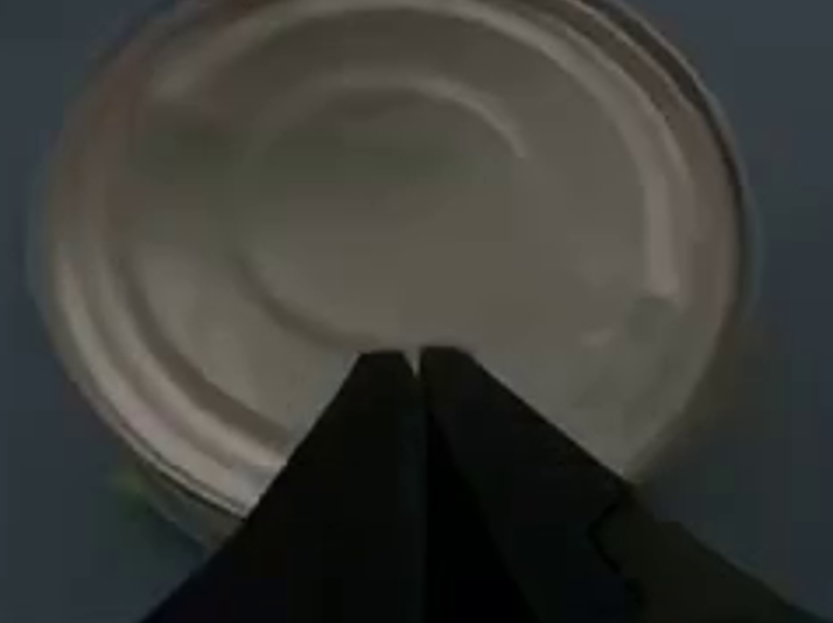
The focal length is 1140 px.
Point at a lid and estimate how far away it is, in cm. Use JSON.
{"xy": [393, 159], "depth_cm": 13.6}
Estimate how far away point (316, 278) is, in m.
0.130
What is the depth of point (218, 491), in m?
0.118
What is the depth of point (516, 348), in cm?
12.6
